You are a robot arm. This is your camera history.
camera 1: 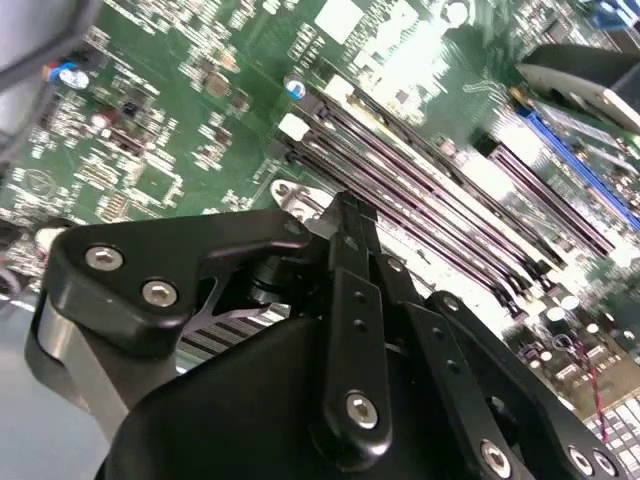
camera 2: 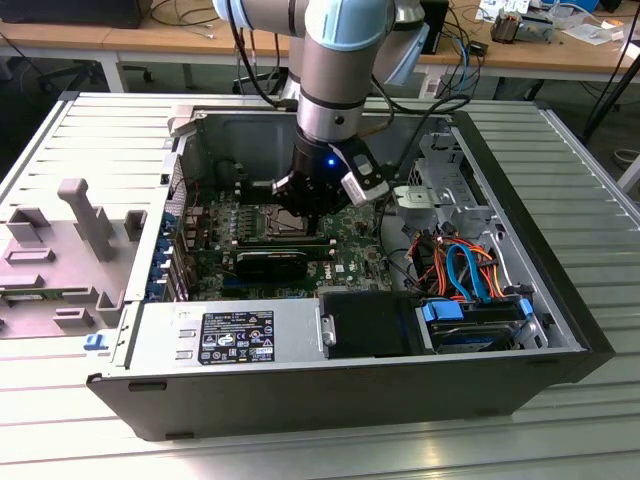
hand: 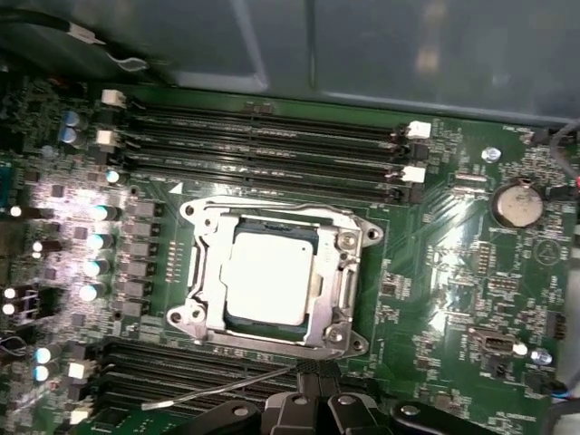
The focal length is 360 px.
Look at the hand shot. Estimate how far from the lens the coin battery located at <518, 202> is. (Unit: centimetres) 16.8 cm
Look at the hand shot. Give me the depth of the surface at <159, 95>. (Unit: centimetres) 18.8 cm
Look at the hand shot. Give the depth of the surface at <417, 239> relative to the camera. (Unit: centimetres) 17.7 cm
